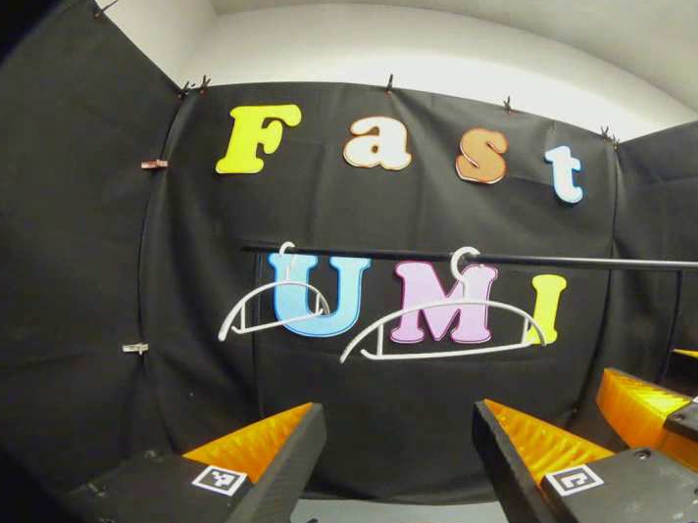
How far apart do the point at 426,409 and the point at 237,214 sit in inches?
40.33

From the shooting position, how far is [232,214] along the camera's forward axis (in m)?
1.017

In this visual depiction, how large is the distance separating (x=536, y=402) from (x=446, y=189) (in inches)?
41.21

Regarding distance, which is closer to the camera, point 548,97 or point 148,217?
point 148,217

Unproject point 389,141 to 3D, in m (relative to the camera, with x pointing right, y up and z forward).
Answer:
(0.130, 0.476, 1.013)

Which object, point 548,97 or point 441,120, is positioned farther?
point 548,97

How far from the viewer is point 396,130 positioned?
3.322ft

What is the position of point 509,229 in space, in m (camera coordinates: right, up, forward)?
(0.561, 0.128, 0.994)

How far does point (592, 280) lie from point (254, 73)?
196.6 cm

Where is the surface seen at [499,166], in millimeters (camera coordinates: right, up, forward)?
(539, 397, 1000)

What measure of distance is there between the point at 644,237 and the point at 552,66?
1.356 meters

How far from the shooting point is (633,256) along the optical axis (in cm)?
84.3

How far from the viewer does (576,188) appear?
3.199 ft

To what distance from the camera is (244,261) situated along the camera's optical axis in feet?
3.352

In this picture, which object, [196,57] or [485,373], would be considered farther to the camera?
[196,57]

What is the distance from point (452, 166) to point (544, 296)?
2.130ft

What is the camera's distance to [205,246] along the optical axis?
1.021m

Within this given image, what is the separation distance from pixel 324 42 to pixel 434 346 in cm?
179.5

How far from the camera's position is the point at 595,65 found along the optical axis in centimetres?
123.2

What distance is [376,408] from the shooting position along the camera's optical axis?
0.997 meters

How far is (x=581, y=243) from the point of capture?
0.976 m
